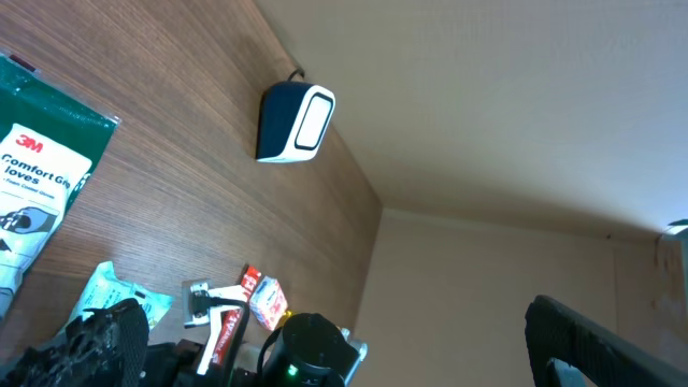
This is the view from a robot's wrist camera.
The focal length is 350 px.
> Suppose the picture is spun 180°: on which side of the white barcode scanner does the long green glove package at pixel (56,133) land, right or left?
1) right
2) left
1
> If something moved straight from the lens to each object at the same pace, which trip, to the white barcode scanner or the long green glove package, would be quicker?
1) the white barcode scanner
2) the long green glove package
2
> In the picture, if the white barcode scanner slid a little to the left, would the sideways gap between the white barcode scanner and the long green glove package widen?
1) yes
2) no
2
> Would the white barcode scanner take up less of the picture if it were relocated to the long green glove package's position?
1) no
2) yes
1
